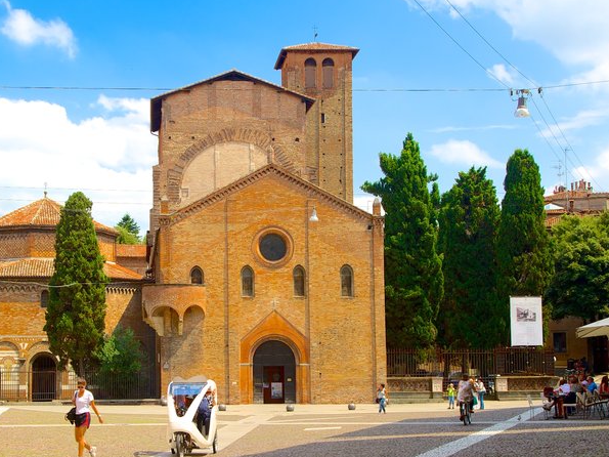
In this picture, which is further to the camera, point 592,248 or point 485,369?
point 592,248

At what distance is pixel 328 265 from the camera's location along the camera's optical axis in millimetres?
41947

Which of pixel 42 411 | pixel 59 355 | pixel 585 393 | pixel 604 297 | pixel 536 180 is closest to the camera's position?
pixel 585 393

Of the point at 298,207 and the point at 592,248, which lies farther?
the point at 592,248

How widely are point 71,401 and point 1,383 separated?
5562 mm

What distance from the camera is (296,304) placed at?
4144 centimetres

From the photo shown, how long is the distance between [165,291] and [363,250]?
29.4 ft

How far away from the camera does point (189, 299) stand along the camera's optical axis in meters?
39.8

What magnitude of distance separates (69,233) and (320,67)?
23.9m

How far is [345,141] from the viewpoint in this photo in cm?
5921

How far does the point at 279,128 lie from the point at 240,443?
33.7 metres

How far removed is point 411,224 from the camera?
1783 inches

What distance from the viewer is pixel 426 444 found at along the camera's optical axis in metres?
18.5

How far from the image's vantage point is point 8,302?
44235mm

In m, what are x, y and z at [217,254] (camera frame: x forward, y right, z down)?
(41.23, -3.76, 1.13)

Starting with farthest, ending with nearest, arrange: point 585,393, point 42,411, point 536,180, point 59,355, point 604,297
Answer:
point 604,297
point 536,180
point 59,355
point 42,411
point 585,393

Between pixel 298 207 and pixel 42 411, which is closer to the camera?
pixel 42 411

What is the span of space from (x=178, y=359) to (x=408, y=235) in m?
12.5

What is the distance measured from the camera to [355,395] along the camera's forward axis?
41.1 m

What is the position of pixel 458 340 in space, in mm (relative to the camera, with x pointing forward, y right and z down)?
(46854, 7352, 5396)

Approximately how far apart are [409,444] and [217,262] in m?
23.5

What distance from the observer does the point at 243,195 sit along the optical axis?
41808 mm

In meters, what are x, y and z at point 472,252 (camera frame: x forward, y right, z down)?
(47.32, 8.10, 1.17)
